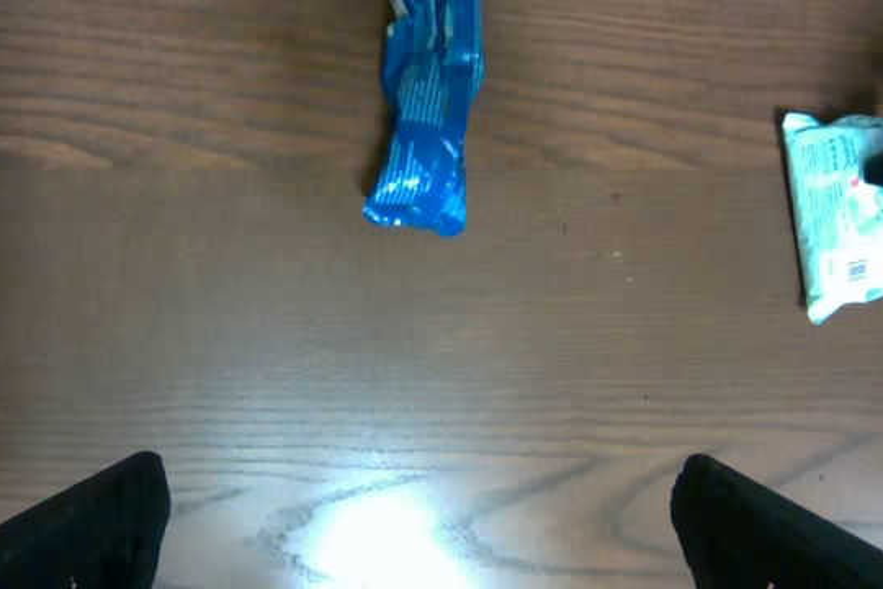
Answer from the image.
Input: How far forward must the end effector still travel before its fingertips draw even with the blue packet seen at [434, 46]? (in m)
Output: approximately 0.239 m
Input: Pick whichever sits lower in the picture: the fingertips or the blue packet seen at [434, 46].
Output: the fingertips
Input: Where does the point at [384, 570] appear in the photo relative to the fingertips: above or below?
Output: below
